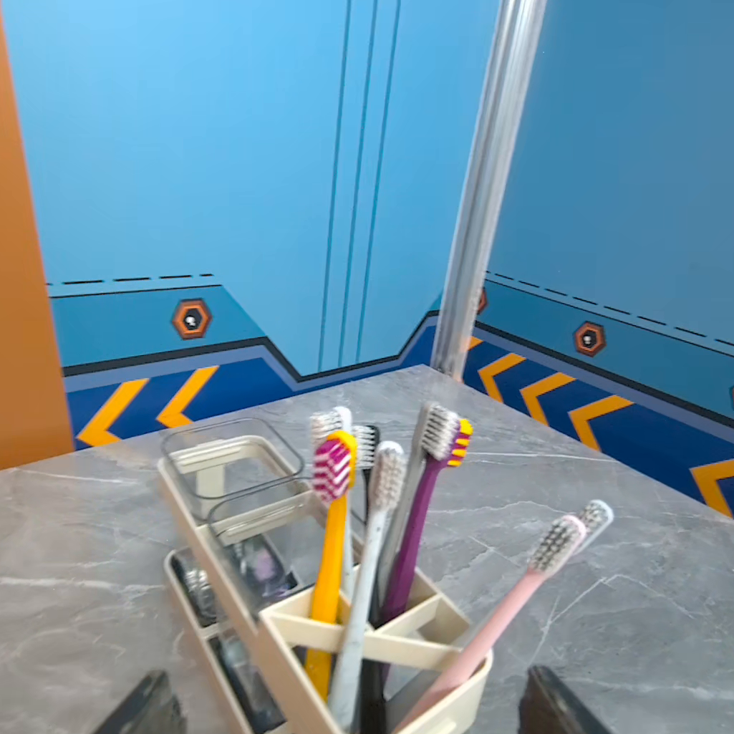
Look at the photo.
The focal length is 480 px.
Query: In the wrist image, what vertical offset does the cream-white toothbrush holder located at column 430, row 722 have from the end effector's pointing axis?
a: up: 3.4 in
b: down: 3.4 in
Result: b
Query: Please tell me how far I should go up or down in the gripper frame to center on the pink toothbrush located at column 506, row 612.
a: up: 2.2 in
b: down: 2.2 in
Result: b
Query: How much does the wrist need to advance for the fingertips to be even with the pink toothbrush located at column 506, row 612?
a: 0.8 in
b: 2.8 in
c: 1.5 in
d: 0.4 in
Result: b
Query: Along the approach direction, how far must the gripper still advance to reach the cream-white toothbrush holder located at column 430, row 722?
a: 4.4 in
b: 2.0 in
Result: b
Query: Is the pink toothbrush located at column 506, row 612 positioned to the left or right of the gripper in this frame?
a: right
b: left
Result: a
